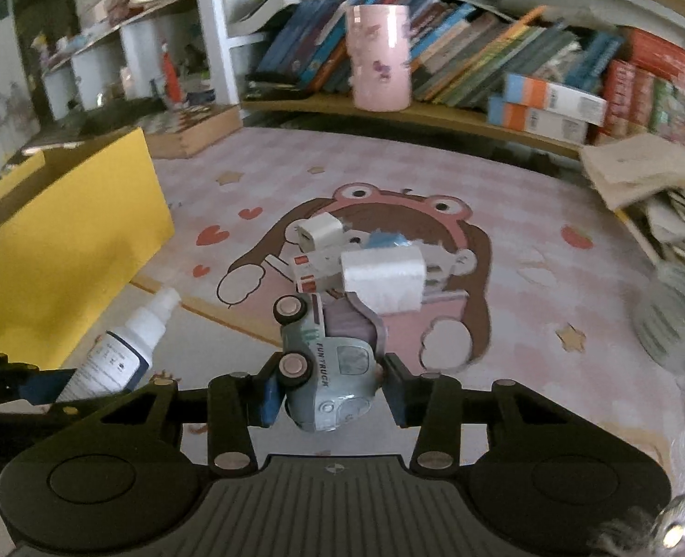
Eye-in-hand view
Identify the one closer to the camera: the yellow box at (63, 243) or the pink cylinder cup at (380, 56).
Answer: the yellow box
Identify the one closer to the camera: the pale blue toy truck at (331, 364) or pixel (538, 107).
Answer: the pale blue toy truck at (331, 364)
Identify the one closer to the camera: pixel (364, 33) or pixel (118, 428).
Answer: pixel (118, 428)
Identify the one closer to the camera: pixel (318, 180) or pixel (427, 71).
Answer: pixel (318, 180)
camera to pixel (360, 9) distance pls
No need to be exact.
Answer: 374 mm
